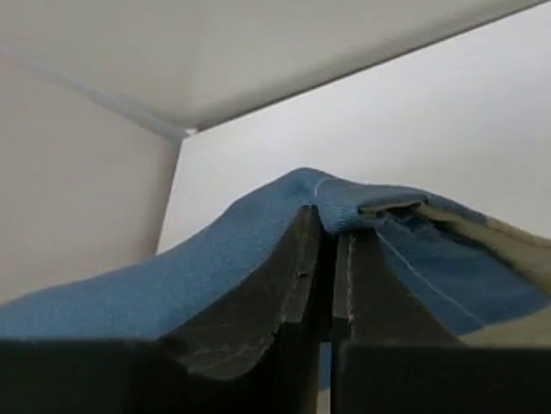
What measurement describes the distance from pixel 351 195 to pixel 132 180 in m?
0.905

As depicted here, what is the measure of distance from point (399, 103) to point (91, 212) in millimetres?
458

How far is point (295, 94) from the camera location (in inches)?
36.12

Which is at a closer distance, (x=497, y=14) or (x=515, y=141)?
(x=515, y=141)

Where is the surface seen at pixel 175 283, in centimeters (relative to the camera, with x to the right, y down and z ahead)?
(-2.5, 1.9, 18.1)

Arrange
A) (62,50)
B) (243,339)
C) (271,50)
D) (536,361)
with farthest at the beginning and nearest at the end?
(62,50)
(271,50)
(243,339)
(536,361)

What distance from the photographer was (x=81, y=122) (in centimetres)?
96.7

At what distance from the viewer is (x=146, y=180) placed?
102.8 cm

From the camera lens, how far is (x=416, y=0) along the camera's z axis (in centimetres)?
69.6

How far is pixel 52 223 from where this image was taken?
92.1cm

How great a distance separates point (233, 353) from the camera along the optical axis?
0.076 meters

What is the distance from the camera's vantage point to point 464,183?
2.114 ft

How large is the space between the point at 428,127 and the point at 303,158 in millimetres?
187

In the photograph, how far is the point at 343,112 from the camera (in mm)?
818

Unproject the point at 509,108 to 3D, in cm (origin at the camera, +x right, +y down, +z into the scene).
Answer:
(23.1, -9.7, 63.7)

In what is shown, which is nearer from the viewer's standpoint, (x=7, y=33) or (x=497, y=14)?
(x=497, y=14)

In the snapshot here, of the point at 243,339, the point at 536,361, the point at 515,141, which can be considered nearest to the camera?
the point at 536,361

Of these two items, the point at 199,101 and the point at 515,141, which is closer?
the point at 515,141

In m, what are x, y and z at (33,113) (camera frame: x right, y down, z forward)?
(-0.316, -0.125, 0.921)

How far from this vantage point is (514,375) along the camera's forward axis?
3.2cm

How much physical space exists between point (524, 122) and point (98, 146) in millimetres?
607

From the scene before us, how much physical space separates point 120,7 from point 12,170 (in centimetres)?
26.0

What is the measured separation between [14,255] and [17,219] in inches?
1.76
